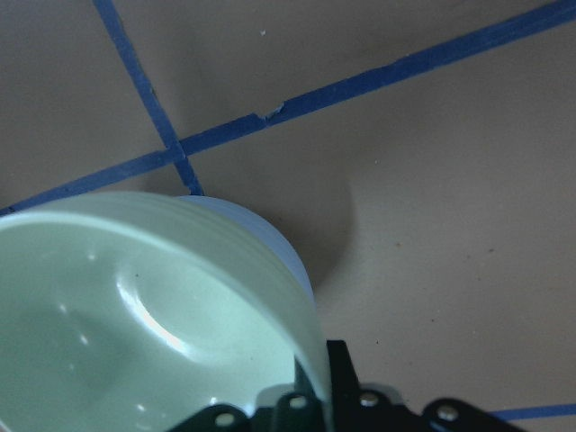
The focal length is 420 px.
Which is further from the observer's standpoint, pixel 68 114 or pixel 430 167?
pixel 68 114

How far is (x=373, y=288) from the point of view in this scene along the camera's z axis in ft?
0.848

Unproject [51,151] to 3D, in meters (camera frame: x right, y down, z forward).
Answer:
(-0.148, -0.040, 0.260)

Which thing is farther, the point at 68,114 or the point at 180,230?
the point at 68,114

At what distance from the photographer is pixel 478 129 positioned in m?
0.206

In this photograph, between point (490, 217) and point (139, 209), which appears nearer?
point (139, 209)

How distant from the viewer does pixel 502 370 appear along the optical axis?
267 millimetres

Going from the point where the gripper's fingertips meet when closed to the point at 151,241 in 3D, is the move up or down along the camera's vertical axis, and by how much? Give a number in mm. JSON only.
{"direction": "up", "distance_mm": 51}

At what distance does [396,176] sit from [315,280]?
8.4 cm

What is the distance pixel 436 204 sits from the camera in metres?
0.227

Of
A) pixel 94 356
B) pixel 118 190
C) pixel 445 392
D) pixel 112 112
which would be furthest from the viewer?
pixel 445 392

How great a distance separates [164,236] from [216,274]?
0.059 feet

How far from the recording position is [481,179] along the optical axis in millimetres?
216

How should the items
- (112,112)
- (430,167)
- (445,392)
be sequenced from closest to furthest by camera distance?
(430,167) < (112,112) < (445,392)

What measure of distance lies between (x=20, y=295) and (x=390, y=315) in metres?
0.200

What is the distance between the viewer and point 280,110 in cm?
22.1

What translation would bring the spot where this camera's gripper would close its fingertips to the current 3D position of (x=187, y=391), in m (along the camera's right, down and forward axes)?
(-0.058, 0.022, 0.030)

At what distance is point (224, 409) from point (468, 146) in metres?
0.171

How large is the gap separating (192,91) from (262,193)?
0.222ft

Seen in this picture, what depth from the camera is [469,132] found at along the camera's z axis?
207mm

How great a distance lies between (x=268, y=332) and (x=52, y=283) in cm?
8.9

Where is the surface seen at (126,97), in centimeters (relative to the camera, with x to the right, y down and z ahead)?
(-9.2, -6.6, 23.5)

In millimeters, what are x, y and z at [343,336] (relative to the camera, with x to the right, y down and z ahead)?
(36, 80, 280)

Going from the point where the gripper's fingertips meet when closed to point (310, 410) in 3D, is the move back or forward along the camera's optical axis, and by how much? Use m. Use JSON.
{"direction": "back", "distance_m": 0.051}

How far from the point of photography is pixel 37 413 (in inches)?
6.24

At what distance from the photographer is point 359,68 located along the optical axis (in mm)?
204

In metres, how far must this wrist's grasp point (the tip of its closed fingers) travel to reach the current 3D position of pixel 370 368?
0.143
